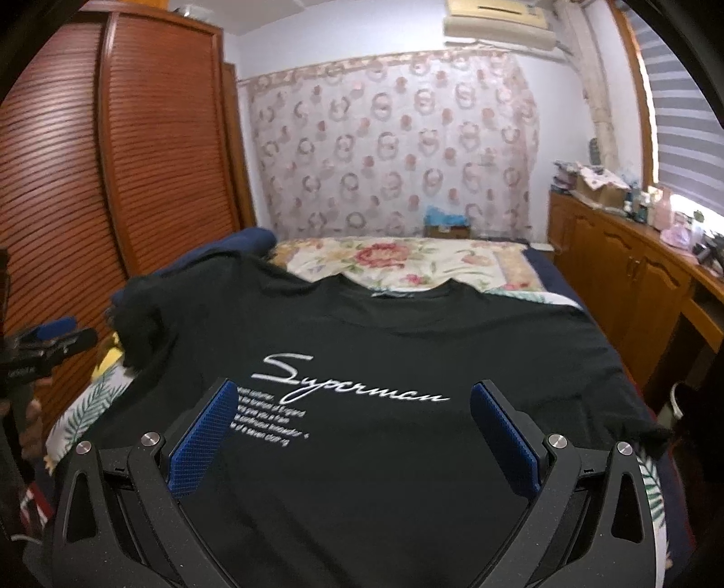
Q1. How far from the camera would you say the surface at 379,405 is?
Options: 23.6 cm | 72.2 cm | 41.3 cm
A1. 23.6 cm

Q2. Along the viewing direction, how far away is the surface at 569,255?
Options: 74.3 cm | 151.5 cm
A2. 151.5 cm

Q3. Tell me the distance between the surface at 266,411 and the surface at 378,442.
Options: 10.8 cm | 16.3 cm
A3. 10.8 cm

Q4. What depth would a depth sensor at the camera report for the surface at 388,253?
Options: 131.9 cm | 233.7 cm
A4. 131.9 cm

